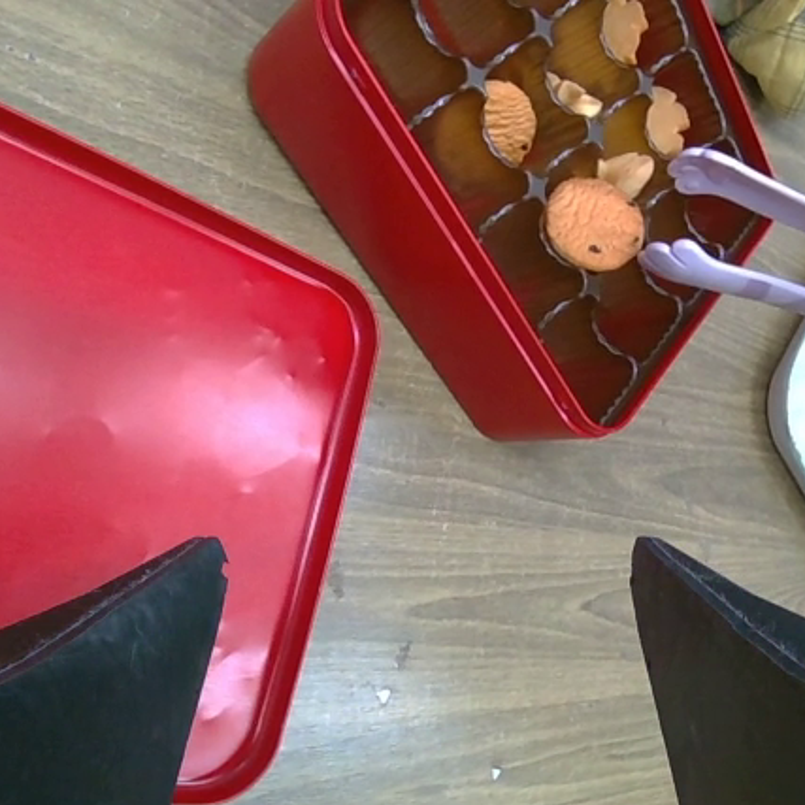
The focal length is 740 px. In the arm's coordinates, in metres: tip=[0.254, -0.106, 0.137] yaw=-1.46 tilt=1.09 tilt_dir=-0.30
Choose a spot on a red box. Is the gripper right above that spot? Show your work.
Red box: at (342, 74)
Going straight down, the gripper lands at: (214, 539)
Gap right in the picture ≈ 0.015 m
Gap up in the picture ≈ 0.139 m
Picture right, in the arm's axes = (cos(yaw), sin(yaw)) = (cos(-1.46), sin(-1.46)) = (0.111, -0.994)
Picture up, in the arm's axes = (-sin(yaw), cos(yaw)) = (0.994, 0.111)
Move = gap right × picture right + gap up × picture up = 0.015 × (0.111, -0.994) + 0.139 × (0.994, 0.111) = (0.140, 0.001) m
Target = tip + move = (0.254, -0.106) + (0.140, 0.001) = (0.394, -0.105) m
Length of the move = √(0.140² + 0.001²) = 0.140 m
Lined up (within 0.02 m)? 0.140 ≥ 0.02, so no
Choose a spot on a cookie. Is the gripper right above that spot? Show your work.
Cookie: at (592, 225)
Going straight down, the gripper lands at: (214, 539)
Gap right in the picture ≈ 0.125 m
Gap up in the picture ≈ 0.119 m
Picture right, in the arm's axes = (cos(yaw), sin(yaw)) = (cos(-1.46), sin(-1.46)) = (0.111, -0.994)
Picture up, in the arm's axes = (-sin(yaw), cos(yaw)) = (0.994, 0.111)
Move = gap right × picture right + gap up × picture up = 0.125 × (0.111, -0.994) + 0.119 × (0.994, 0.111) = (0.132, -0.111) m
Target = tip + move = (0.254, -0.106) + (0.132, -0.111) = (0.386, -0.217) m
Length of the move = √(0.132² + (-0.111)²) = 0.172 m
Lined up (within 0.02 m)? 0.172 ≥ 0.02, so no
